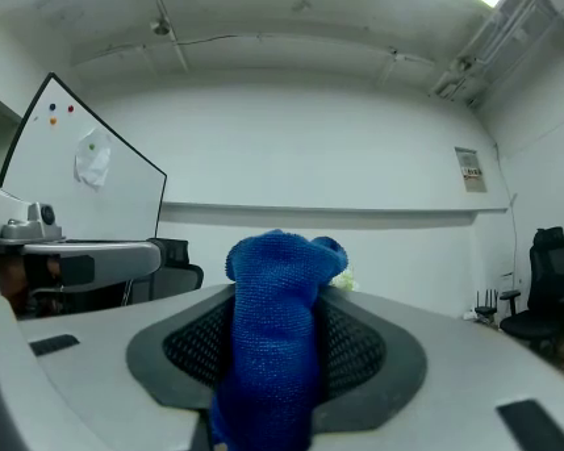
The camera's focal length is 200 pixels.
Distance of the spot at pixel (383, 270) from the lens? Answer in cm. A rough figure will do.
167

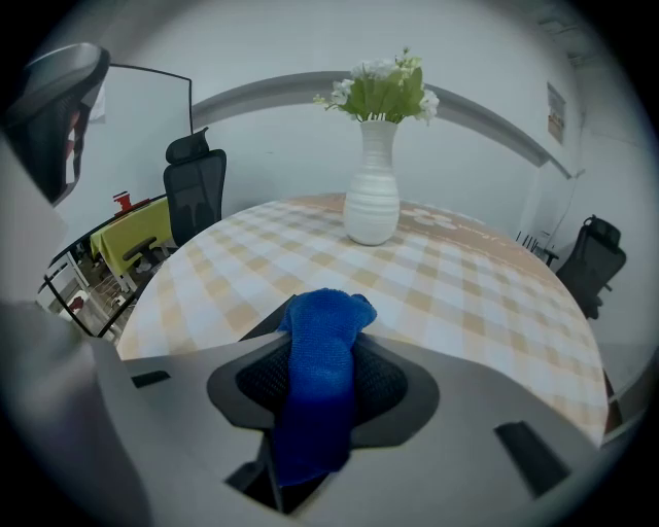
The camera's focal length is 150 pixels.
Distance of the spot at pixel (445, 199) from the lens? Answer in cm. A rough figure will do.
104

